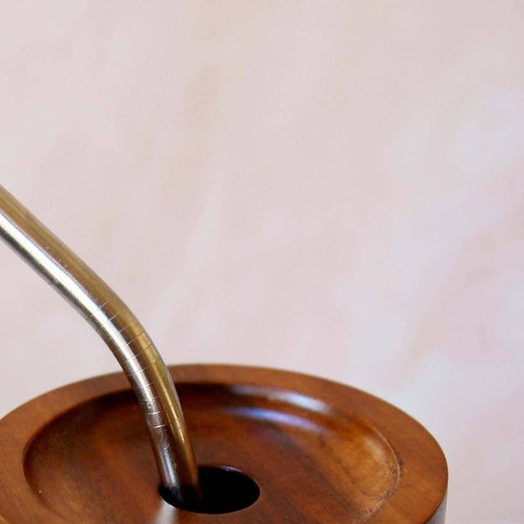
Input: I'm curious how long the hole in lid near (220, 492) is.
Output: Approx. 19 millimetres.
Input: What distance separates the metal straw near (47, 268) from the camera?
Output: Approx. 430 millimetres.
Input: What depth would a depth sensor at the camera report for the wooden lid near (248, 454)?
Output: Approx. 456 millimetres.
